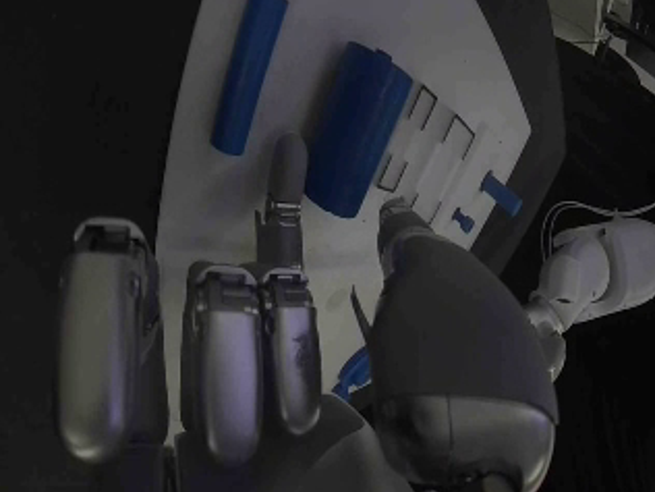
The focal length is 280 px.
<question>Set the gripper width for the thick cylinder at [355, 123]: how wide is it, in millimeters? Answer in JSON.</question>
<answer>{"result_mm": 31}</answer>
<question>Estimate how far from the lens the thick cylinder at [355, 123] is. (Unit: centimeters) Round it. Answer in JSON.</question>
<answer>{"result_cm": 11}</answer>
